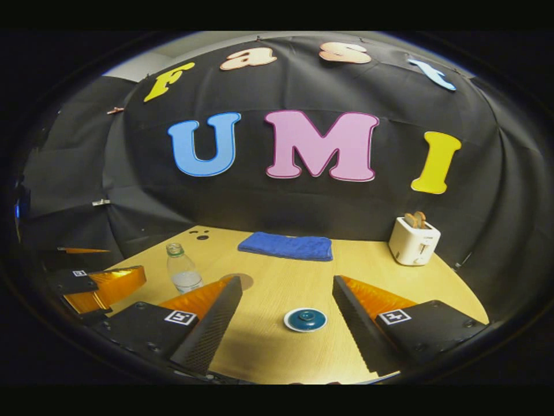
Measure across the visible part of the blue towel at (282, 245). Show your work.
Real span ≈ 36.6 cm
Opposite edges: (241, 242), (331, 250)
Span in pixels = sqrt((331 - 241)^2 + (250 - 242)^2) = 90 px
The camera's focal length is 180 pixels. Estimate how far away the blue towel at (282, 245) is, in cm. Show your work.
Depth = focal length * real span / span in pixels = 180 * 36.6 / 90 = 73.2 cm
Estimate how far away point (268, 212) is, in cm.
79.8
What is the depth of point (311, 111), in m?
0.571
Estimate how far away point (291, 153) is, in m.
0.657
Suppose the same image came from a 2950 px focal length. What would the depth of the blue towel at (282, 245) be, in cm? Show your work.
Depth = focal length * real span / span in pixels = 2950 * 36.6 / 90 = 1199.7 cm
